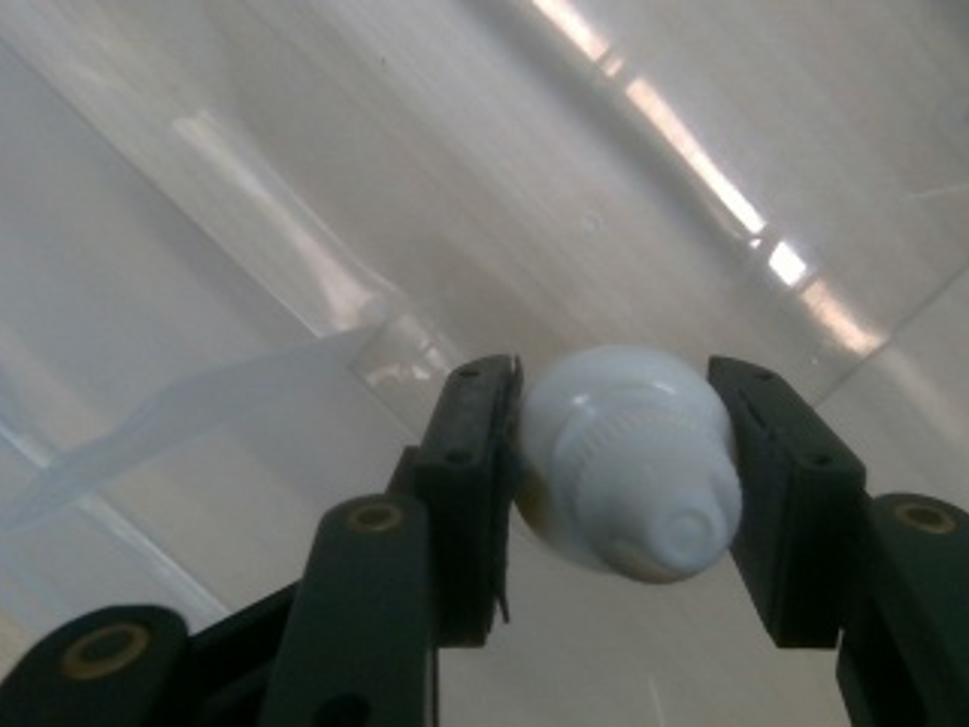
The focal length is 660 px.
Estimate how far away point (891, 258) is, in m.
0.161
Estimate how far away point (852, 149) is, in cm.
15.7
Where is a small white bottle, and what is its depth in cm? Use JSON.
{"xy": [631, 495], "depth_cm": 7.3}
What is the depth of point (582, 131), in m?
0.158
